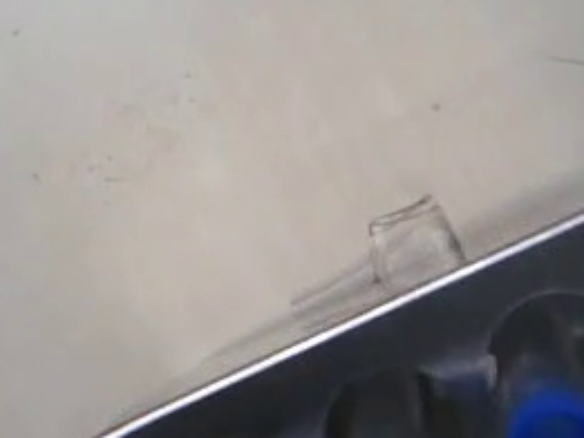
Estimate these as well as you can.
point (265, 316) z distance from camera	24.4 cm.
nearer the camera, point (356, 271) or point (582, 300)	Point (582, 300).
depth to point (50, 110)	24.8 cm.
